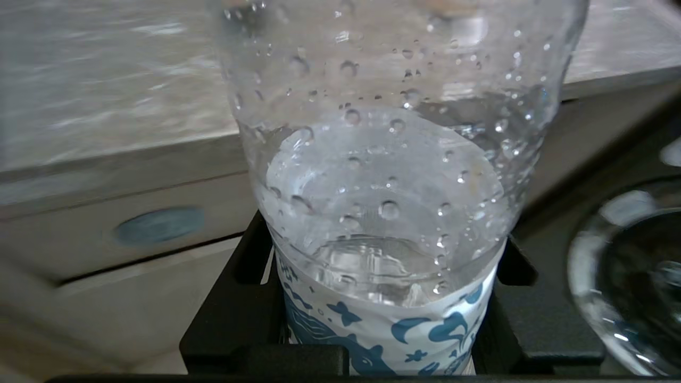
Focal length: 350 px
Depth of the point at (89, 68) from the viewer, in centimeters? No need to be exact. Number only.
29
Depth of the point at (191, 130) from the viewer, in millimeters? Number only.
279
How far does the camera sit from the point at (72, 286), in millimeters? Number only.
451
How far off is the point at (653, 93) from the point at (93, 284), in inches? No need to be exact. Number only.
41
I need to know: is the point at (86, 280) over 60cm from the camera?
Nope.
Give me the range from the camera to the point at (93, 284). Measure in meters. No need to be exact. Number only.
0.46
